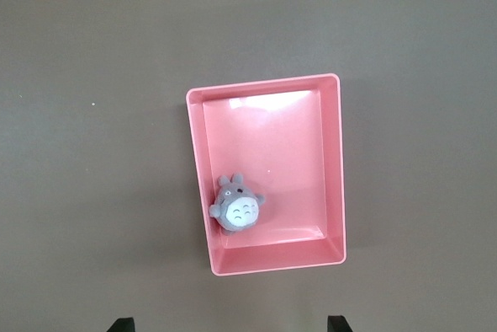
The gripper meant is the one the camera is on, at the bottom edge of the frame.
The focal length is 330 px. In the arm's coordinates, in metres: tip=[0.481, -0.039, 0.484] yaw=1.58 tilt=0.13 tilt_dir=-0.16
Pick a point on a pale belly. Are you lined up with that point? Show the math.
Pale belly: at (236, 205)
Going straight down, the gripper lands at: (250, 173)
Gap right in the picture ~ -0.023 m
Gap up in the picture ~ -0.046 m
Picture right, in the arm's axes = (cos(yaw), sin(yaw)) = (cos(1.58), sin(1.58)) = (-0.009, 1.000)
Picture up, in the arm's axes = (-sin(yaw), cos(yaw)) = (-1.000, -0.009)
Move = gap right * picture right + gap up * picture up = -0.023 * (-0.009, 1.000) + (-0.046) * (-1.000, -0.009) = (0.046, -0.023) m
New position = tip + move = (0.481, -0.039) + (0.046, -0.023) = (0.527, -0.062) m
Length of the move = sqrt(0.046**2 + (-0.023)**2) = 0.051 m
Lined up (within 0.02 m)? 0.051 >= 0.02, so no
